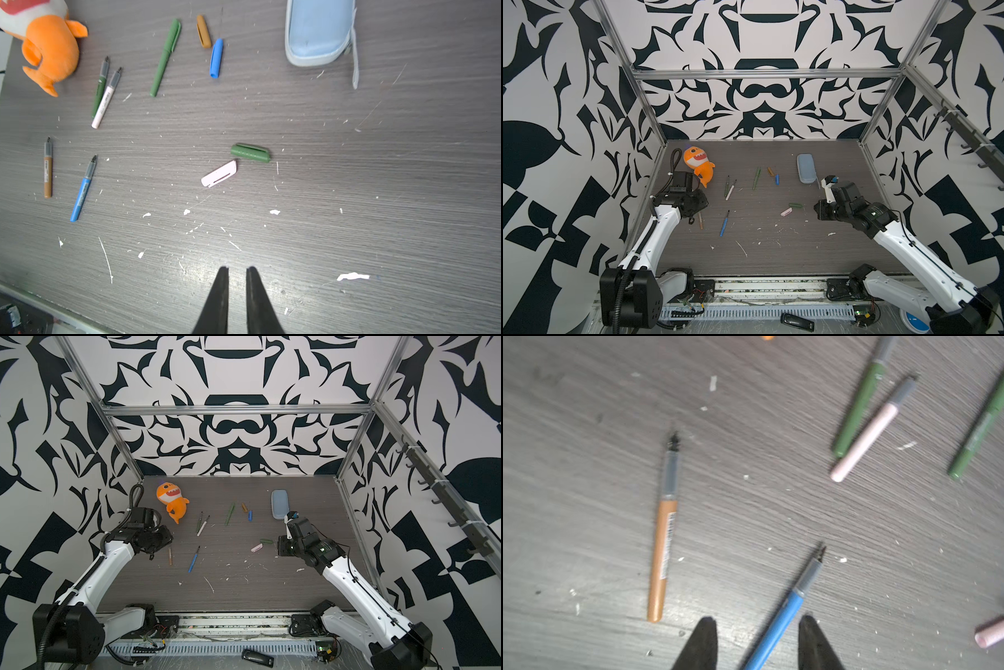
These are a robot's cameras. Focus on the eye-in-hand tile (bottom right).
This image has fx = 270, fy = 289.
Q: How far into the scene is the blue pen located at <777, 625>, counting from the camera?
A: Estimated at 8.6 in.
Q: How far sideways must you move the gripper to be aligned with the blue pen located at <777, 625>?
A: 0.8 in to the right, more or less.
